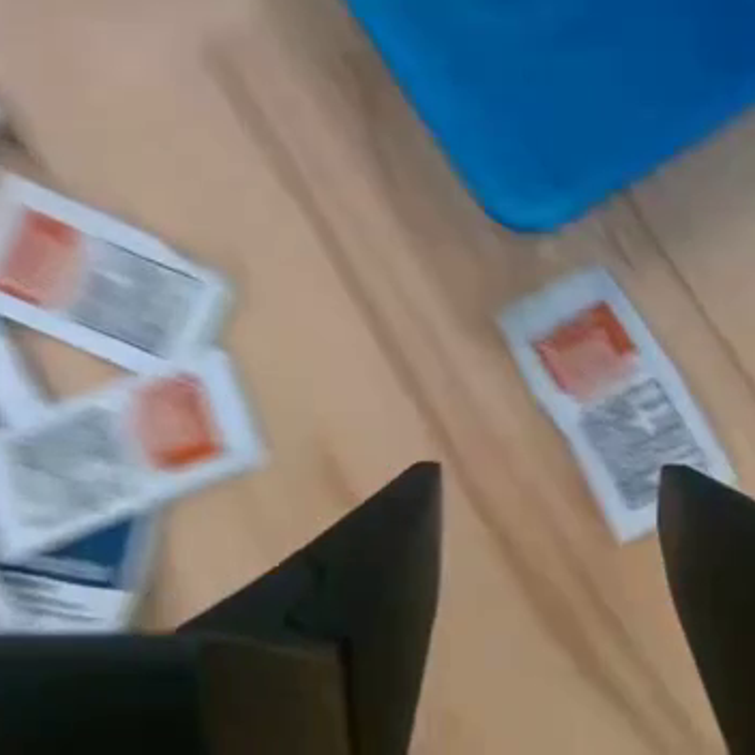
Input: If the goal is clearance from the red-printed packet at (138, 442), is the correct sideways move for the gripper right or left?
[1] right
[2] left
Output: [1] right
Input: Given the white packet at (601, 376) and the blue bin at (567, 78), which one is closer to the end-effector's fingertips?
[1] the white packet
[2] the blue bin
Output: [1] the white packet
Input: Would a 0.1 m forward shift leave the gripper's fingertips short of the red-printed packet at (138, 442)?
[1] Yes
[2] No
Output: [2] No
